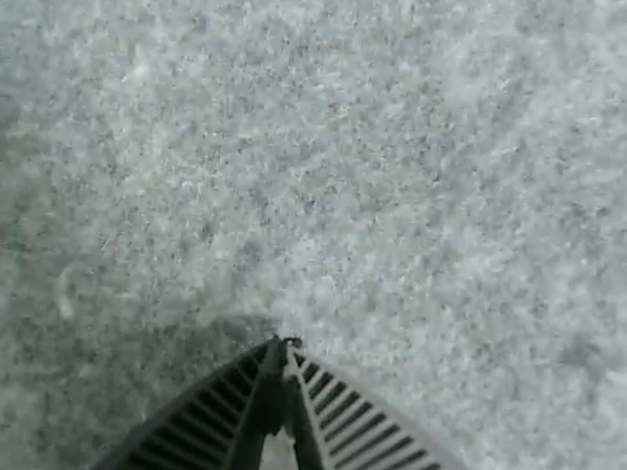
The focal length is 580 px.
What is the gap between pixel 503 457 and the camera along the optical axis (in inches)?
4.89

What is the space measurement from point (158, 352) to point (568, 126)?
106mm

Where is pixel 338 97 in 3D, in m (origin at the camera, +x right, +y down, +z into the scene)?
(0.006, -0.032, 0.137)

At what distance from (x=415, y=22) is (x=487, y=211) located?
0.046m

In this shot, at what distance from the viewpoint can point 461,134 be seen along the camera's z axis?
0.433 ft

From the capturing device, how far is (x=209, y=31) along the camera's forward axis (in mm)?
143

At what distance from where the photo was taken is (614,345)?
4.83 inches

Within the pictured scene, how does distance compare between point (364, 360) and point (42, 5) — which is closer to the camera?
point (364, 360)

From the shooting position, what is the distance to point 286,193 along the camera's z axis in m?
0.137

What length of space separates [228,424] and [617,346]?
0.082m

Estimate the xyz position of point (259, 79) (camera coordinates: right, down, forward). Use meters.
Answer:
(-0.013, -0.037, 0.140)

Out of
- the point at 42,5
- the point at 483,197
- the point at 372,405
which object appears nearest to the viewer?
the point at 372,405

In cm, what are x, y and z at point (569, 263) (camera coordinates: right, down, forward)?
(5.5, 0.6, 12.6)

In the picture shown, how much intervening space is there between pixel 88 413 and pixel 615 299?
12.3 centimetres

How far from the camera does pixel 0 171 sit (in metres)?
0.148

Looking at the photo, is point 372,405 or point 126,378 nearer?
point 372,405

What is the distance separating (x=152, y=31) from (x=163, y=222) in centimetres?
4.7

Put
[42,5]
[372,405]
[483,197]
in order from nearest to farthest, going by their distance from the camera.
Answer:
[372,405] < [483,197] < [42,5]

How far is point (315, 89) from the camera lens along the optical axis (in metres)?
0.138

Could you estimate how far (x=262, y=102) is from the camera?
0.140 meters

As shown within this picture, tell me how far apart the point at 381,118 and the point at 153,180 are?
5.6 cm

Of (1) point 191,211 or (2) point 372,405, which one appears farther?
(1) point 191,211

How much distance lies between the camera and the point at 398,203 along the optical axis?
13.3cm
